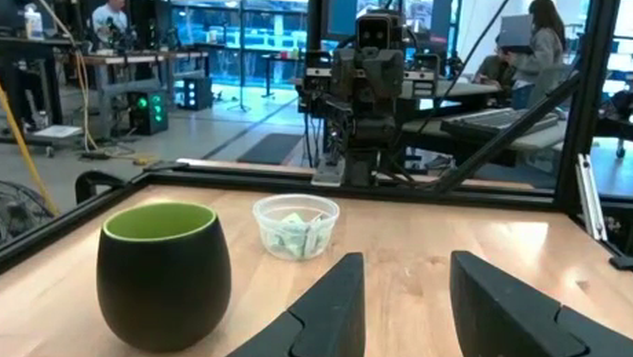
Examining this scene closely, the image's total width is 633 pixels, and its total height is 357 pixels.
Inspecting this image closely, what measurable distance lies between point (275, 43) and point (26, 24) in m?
2.670

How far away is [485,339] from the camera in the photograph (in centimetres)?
8.0

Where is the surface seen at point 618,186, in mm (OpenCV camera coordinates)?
(2132, 56, 2925)

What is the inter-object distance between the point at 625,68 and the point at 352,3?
4680 millimetres

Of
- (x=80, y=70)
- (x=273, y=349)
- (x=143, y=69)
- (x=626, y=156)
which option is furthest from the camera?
(x=143, y=69)

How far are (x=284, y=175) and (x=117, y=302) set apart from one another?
0.503 metres

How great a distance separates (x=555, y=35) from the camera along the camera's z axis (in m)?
3.073

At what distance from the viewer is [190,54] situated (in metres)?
5.802

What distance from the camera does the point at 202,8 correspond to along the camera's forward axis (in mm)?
5792

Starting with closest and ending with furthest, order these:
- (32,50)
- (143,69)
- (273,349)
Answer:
(273,349) < (32,50) < (143,69)

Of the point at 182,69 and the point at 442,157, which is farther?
the point at 182,69

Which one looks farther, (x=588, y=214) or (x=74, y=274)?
(x=588, y=214)

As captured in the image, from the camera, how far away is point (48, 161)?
4.093 m

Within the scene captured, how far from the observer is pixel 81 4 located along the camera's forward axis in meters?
4.700

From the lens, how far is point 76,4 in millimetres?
4572

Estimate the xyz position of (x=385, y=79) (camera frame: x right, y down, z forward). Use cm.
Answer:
(9.1, -12.8, 57.1)

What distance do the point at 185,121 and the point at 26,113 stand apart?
175.4cm

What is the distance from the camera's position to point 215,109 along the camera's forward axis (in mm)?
6483

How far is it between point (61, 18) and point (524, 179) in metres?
4.825

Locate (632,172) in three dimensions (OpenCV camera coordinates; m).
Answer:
(2.545, -0.048, 3.327)

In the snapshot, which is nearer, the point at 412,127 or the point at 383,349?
the point at 383,349

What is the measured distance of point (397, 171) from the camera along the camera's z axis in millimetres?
815

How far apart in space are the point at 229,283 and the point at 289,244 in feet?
0.483
